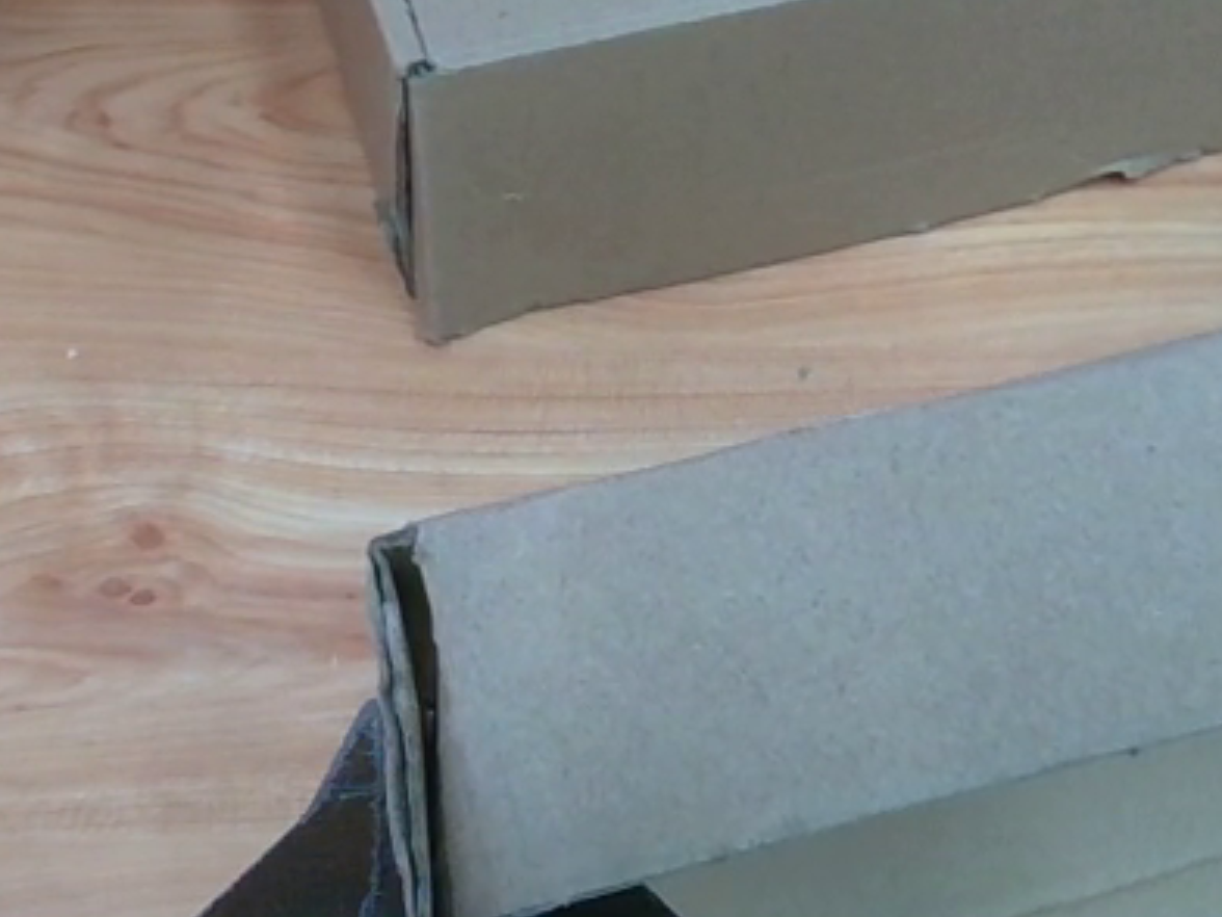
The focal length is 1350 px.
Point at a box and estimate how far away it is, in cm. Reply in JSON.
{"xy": [1024, 681], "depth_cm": 8.8}
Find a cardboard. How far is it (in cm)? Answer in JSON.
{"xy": [777, 640], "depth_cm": 9.0}
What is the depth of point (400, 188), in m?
0.221
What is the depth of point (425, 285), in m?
0.237
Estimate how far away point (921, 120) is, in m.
0.234
